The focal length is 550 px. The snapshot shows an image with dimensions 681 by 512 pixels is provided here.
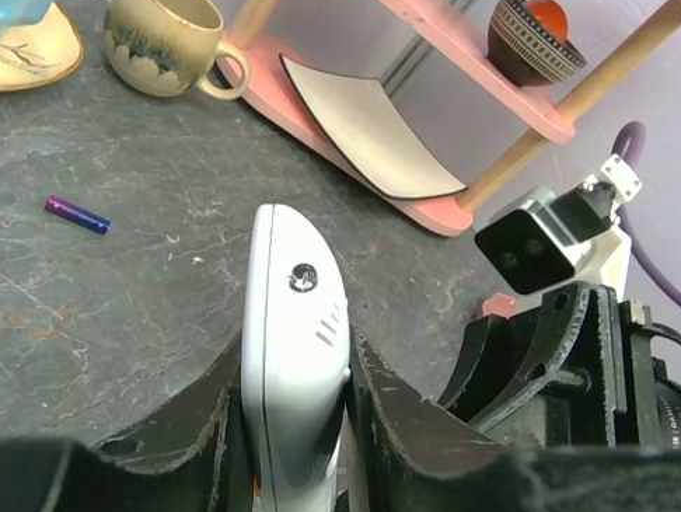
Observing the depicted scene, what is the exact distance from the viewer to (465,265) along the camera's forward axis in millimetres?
719

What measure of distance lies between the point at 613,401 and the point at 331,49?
2.495 ft

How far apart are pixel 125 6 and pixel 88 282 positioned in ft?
0.835

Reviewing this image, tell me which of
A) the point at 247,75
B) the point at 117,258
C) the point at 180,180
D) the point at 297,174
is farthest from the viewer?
the point at 297,174

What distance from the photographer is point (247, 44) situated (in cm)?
64.2

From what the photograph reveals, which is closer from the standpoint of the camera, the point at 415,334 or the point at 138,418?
the point at 138,418

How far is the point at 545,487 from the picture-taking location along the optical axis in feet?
0.108

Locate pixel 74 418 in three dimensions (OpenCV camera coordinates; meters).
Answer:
(-0.145, 0.088, 0.288)

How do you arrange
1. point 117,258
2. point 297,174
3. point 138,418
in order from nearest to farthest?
point 138,418
point 117,258
point 297,174

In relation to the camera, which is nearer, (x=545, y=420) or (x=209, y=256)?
(x=545, y=420)

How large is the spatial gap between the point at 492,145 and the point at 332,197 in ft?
1.176

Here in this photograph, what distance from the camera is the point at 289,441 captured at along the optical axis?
4.11 inches

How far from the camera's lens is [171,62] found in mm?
476

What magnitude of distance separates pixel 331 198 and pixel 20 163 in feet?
1.055

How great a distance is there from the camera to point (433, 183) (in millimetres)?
699

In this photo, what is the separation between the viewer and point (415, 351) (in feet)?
1.735

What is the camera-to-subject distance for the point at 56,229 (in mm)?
358

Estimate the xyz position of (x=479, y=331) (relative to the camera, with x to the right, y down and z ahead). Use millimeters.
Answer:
(65, 35, 259)

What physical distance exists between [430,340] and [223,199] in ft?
0.811

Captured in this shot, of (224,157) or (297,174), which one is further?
(297,174)

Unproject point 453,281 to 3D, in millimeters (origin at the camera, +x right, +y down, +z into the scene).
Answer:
(136, 31, 672)

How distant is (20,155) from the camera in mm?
379

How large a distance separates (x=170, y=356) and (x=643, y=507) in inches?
13.70
